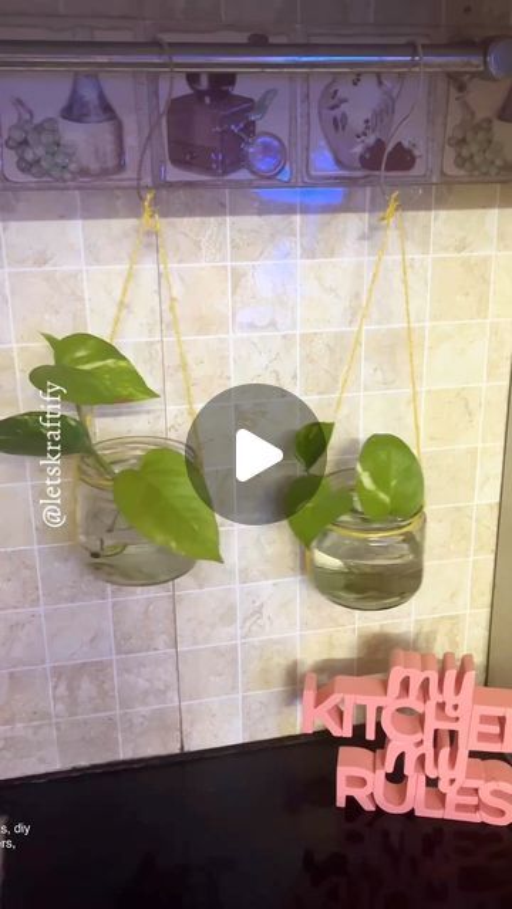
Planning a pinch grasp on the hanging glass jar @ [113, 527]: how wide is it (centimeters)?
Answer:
9.5
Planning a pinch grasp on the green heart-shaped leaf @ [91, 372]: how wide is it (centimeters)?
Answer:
4.6
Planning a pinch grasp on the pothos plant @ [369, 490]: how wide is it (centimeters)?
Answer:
9.5
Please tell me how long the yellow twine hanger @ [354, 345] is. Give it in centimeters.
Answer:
24.6
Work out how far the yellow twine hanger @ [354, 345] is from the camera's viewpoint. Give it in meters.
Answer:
0.986
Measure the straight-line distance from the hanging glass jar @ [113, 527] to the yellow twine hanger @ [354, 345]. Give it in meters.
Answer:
0.220
